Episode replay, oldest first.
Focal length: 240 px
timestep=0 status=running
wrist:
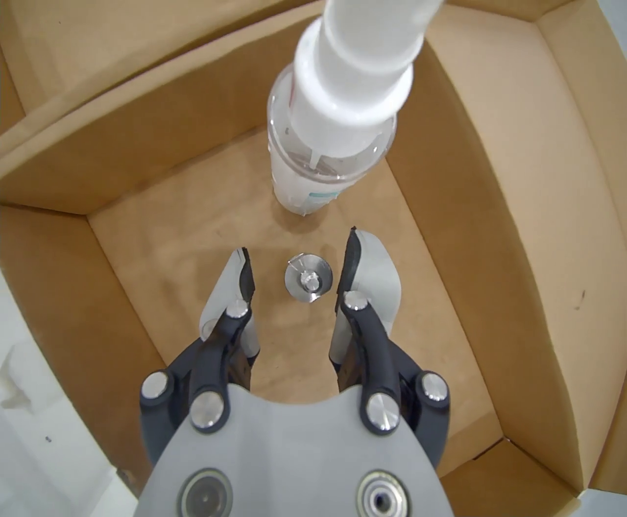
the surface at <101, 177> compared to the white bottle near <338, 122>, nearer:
white bottle near <338, 122>
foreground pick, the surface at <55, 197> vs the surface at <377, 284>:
surface at <377, 284>
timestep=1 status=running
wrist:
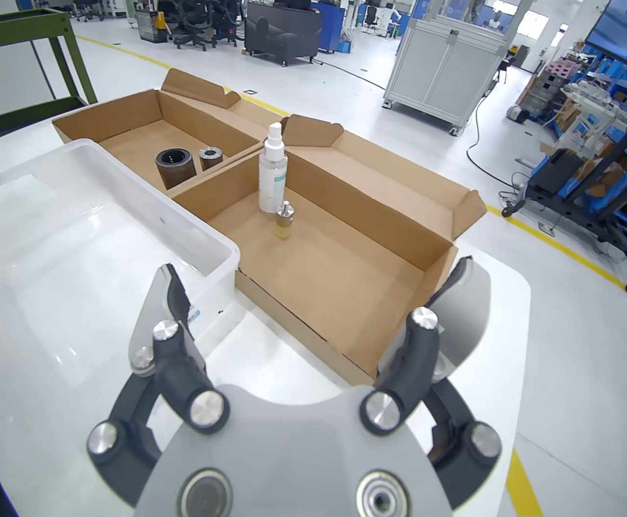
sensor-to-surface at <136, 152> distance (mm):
446
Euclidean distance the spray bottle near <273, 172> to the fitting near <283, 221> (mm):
69
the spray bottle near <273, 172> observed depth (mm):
323
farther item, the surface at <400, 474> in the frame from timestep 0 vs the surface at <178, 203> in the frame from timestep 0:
surface at <178, 203> in the frame from timestep 0
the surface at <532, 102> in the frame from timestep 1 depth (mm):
3182
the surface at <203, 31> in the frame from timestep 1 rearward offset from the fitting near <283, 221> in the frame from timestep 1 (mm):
2965
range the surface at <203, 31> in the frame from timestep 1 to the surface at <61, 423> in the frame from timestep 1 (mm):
4816
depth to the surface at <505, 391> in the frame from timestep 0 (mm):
160
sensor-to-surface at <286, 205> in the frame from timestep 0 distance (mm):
148
